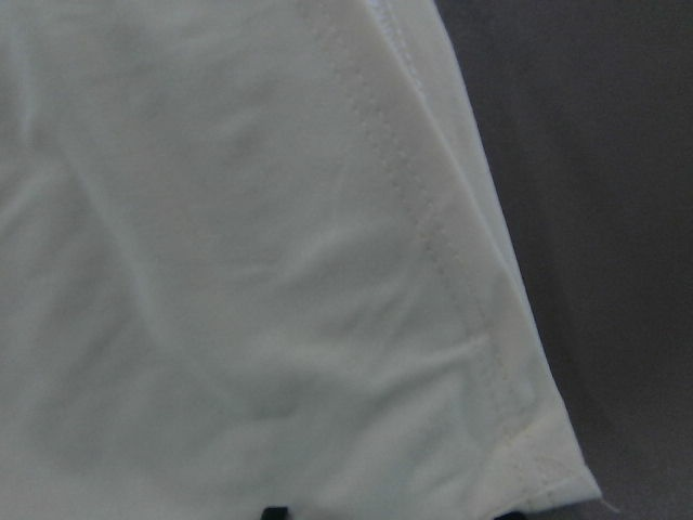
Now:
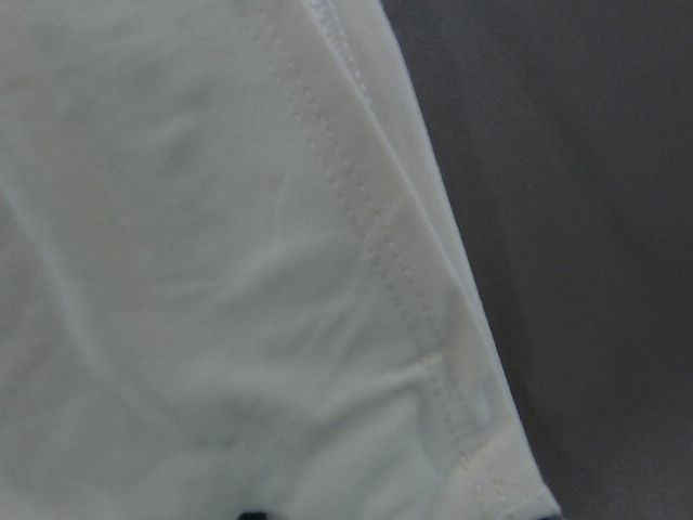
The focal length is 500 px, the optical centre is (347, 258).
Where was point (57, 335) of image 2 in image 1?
[129, 314]
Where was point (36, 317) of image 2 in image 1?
[110, 297]
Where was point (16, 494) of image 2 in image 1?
[89, 461]
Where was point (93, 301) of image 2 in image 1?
[163, 283]
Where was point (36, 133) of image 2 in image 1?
[113, 126]
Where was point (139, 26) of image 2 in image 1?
[208, 27]
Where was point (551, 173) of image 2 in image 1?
[594, 165]
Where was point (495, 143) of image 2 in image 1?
[540, 136]
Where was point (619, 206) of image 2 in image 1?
[660, 196]
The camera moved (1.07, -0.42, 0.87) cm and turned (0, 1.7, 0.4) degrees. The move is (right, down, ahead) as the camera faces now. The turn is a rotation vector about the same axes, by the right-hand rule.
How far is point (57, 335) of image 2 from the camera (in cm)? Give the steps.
Match in image 1: (129, 314)
Lens distortion: small
With the camera's turn undone = (129, 314) rotated by (0, -1.7, -0.4) degrees = (112, 316)
Parallax in x = 112 − 57 = 55 px
Pixels from centre = 112 − 347 = -235 px
Depth = (focal length × move right − pixels from centre × move ahead) ÷ parallax = (500 × 1.07 − (-235) × 0.87) ÷ 55 = (535 − (-204.45)) ÷ 55 = 739.45 ÷ 55 = 13.4 cm
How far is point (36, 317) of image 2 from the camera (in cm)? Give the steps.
Match in image 1: (110, 297)
Lens distortion: small
With the camera's turn undone = (110, 297) rotated by (0, -1.7, -0.4) degrees = (92, 299)
Parallax in x = 92 − 36 = 56 px
Pixels from centre = 92 − 347 = -255 px
Depth = (focal length × move right − pixels from centre × move ahead) ÷ parallax = (500 × 1.07 − (-255) × 0.87) ÷ 56 = (535 − (-221.85)) ÷ 56 = 756.85 ÷ 56 = 13.5 cm
